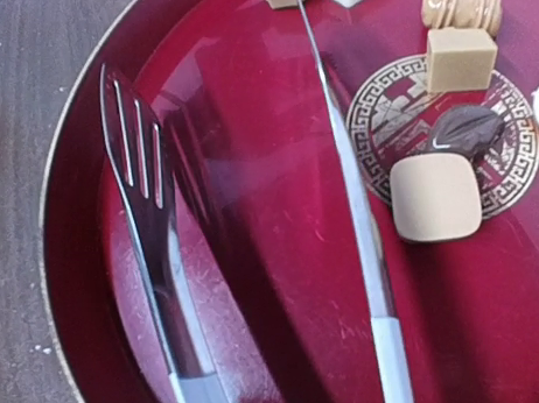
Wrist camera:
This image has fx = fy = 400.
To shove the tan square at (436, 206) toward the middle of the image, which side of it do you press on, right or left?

right

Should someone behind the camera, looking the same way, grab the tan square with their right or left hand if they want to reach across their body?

left

